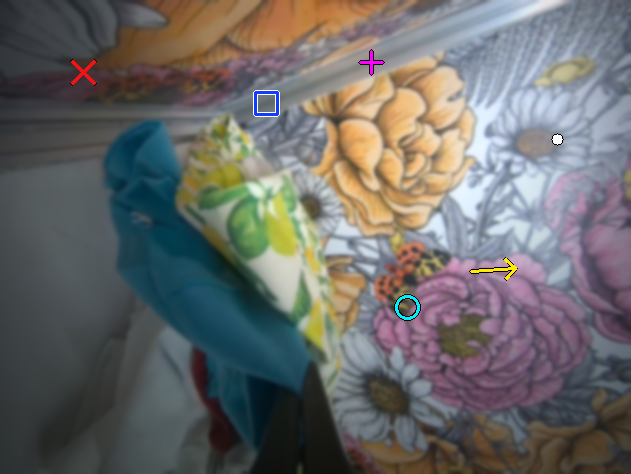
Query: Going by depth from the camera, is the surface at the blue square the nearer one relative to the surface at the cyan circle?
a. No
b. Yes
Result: b.
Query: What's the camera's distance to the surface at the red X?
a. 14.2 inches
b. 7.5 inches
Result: b.
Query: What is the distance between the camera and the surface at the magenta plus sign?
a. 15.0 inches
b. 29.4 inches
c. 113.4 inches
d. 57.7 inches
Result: a.
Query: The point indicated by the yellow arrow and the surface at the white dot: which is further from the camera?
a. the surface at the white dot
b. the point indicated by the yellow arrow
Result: b.
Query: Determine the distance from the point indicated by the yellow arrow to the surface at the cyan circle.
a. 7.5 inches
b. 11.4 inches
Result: a.
